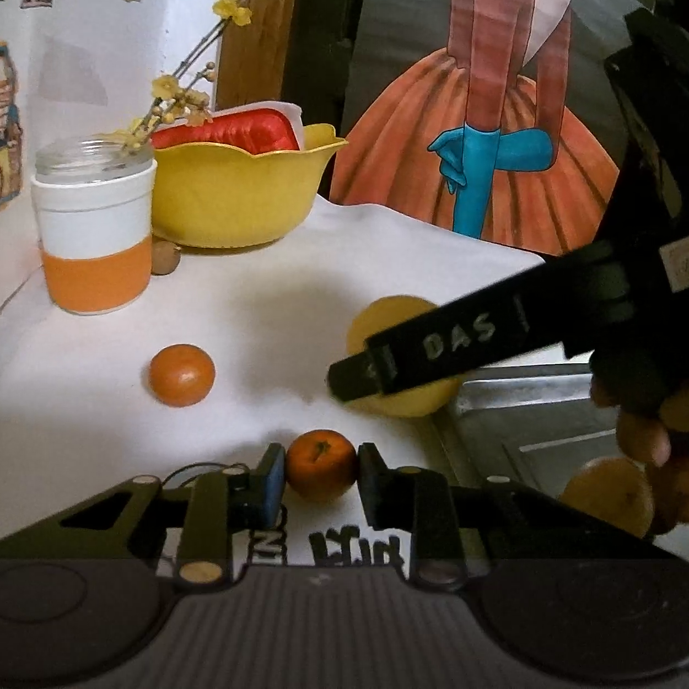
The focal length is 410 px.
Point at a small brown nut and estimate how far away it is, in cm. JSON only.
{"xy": [165, 252], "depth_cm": 28.1}
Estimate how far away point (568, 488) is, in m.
0.158
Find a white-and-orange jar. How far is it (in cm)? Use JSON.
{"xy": [91, 187], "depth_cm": 18.6}
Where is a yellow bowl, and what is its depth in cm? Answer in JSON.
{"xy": [217, 194], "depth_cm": 26.8}
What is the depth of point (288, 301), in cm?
28.6
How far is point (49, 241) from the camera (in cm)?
20.2
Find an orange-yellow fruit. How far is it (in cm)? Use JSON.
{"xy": [180, 371], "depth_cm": 18.4}
